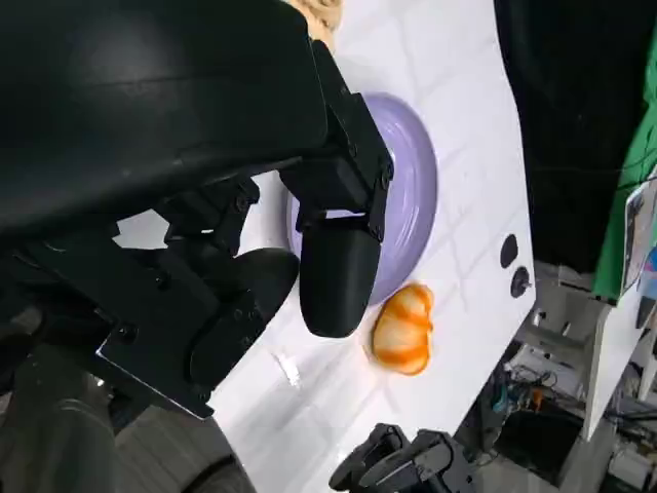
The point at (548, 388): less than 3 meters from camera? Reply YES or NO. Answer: YES.
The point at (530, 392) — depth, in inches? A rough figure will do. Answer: 79
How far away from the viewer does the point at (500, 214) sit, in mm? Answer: 615
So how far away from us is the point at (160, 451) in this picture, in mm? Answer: 925
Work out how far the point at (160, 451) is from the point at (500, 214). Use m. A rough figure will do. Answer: 0.89
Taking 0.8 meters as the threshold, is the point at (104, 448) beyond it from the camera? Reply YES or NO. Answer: NO.
